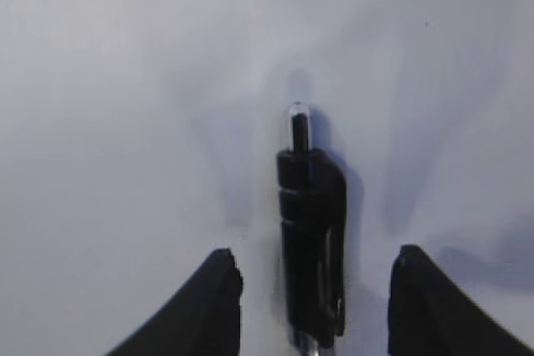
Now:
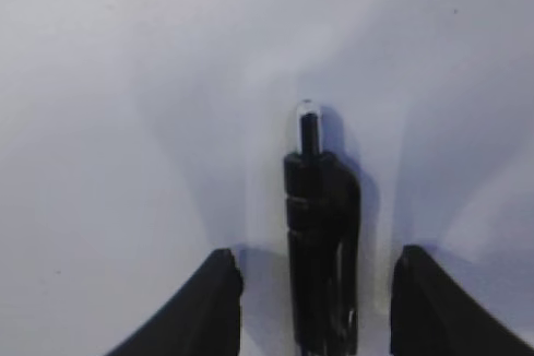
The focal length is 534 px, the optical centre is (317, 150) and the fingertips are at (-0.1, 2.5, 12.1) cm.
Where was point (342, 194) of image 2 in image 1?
[330, 187]
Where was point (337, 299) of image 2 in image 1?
[327, 283]
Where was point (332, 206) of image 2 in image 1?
[321, 198]
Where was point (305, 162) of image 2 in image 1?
[296, 157]
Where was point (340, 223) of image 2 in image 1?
[328, 213]
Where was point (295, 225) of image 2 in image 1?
[287, 215]
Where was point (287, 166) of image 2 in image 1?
[280, 161]
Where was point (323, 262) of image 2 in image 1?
[313, 249]
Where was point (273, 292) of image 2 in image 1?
[267, 276]
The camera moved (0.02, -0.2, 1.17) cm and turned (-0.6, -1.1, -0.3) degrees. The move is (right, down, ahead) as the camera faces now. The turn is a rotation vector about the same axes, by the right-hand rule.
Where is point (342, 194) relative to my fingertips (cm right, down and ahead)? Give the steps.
Match in image 1: (330, 187)
Lens distortion: small
Without the rotation = (330, 187) rotated by (0.6, 1.1, 0.3) degrees = (340, 182)
Parallax in y = 182 − 194 = -12 px
Pixels from centre = 182 − 150 = 32 px
Depth = (focal length × move down − pixels from centre × move ahead) / parallax = (534 × (-0.2) − 32 × 1.17) / (-12) = (-106.8 − 37.44) / (-12) = -144.24 / (-12) = 12.0 cm
Right of the camera = (x − centre x) × depth / focal length = (342 − 317) × 12.0 / 534 = 0.6 cm
Down from the camera = (y − centre y) × depth / focal length = (194 − 150) × 12.0 / 534 = 1.0 cm
Offset = (right, down, depth) − fingertips = (0.6, 1.0, 12.0) − (-0.1, 2.5, 12.1) = (0.7, -1.5, -0.1) cm
Between the fingers? maybe
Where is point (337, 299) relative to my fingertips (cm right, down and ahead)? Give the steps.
Match in image 1: (327, 283)
Lens distortion: small
Without the rotation = (327, 283) rotated by (0.6, 1.1, 0.3) degrees = (337, 277)
Parallax in y = 277 − 299 = -22 px
Pixels from centre = 277 − 150 = 127 px
Depth = (focal length × move down − pixels from centre × move ahead) / parallax = (534 × (-0.2) − 127 × 1.17) / (-22) = (-106.8 − 148.59) / (-22) = -255.39 / (-22) = 11.6 cm
Right of the camera = (x − centre x) × depth / focal length = (337 − 317) × 11.6 / 534 = 0.4 cm
Down from the camera = (y − centre y) × depth / focal length = (299 − 150) × 11.6 / 534 = 3.2 cm
Offset = (right, down, depth) − fingertips = (0.4, 3.2, 11.6) − (-0.1, 2.5, 12.1) = (0.5, 0.7, -0.5) cm
Between the fingers? yes
